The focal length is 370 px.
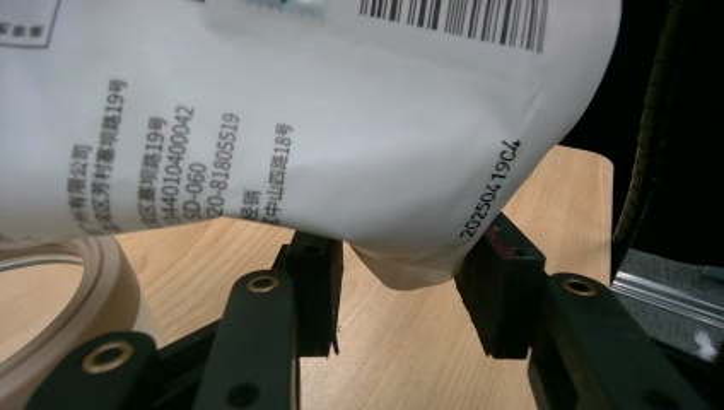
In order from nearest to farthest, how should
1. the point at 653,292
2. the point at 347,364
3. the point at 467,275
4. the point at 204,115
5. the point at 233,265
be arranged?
the point at 204,115
the point at 467,275
the point at 347,364
the point at 233,265
the point at 653,292

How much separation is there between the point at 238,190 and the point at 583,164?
367 mm

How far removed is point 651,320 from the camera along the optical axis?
2.965 ft

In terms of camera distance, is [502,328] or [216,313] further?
[216,313]

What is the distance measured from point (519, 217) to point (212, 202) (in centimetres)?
25.8

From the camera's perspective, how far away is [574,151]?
37.1cm

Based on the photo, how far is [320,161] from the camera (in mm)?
54

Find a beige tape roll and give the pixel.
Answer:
[52,282]

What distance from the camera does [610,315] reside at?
0.204 ft

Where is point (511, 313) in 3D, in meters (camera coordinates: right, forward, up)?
(0.030, 0.074, -0.022)

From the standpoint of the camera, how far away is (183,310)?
202mm

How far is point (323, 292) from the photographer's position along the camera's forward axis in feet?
0.244

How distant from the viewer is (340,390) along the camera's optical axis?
0.164 metres

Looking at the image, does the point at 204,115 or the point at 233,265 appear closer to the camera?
the point at 204,115

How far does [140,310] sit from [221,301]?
0.381ft

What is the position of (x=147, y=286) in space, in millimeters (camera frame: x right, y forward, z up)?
(-125, 216, -48)

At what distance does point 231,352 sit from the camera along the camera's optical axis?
0.054 meters

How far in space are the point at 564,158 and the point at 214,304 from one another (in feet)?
1.092
